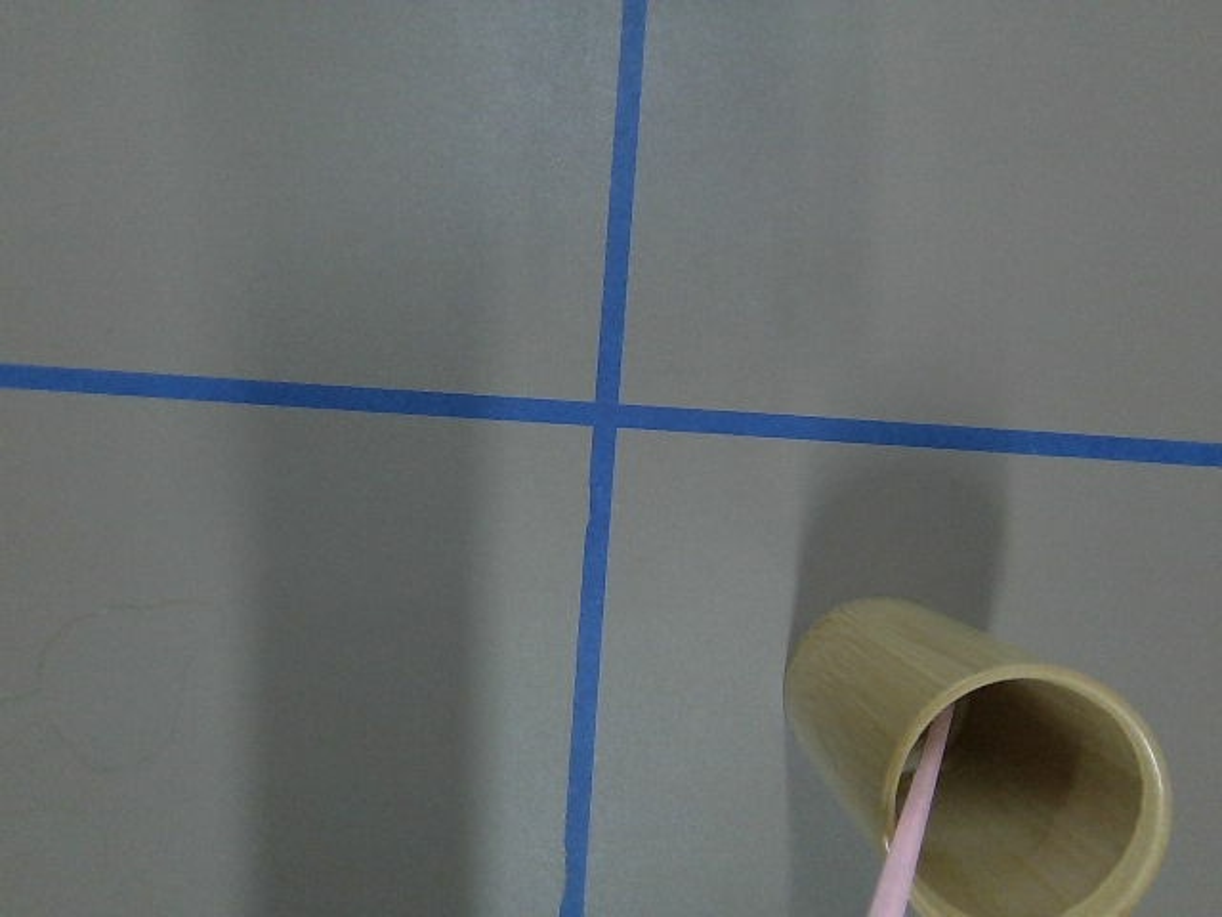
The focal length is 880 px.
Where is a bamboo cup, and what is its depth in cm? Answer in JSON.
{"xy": [1051, 822], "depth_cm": 28.3}
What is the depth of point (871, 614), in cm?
34.0
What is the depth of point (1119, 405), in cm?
37.1
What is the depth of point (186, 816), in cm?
36.6
